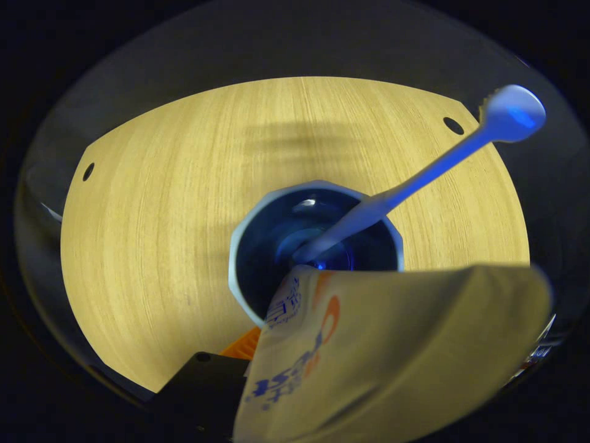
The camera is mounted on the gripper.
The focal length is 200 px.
> farther from camera: the spot at (x=450, y=218) than the spot at (x=225, y=119)? (Y/N)
N
> Where along the depth axis is the spot at (x=378, y=113), counting from the camera? Measure in inches. Answer in a sentence.
Along the camera's viewing axis, the spot at (x=378, y=113) is 7.3 in out.
> Is the spot at (x=254, y=129) less than 17 in away from where the picture was taken? (Y/N)
Y
> Range to the spot at (x=188, y=329)? Measure in inches. Answer in a sentence.
Along the camera's viewing axis, the spot at (x=188, y=329) is 5.9 in out.
> Has the spot at (x=305, y=150) got more than 10 in of space between it and the camera? (Y/N)
N
> What's the z-distance of the spot at (x=324, y=144) from the camera? Measure in inches. Answer in a sentence.
From the lens, the spot at (x=324, y=144) is about 7.0 in away.
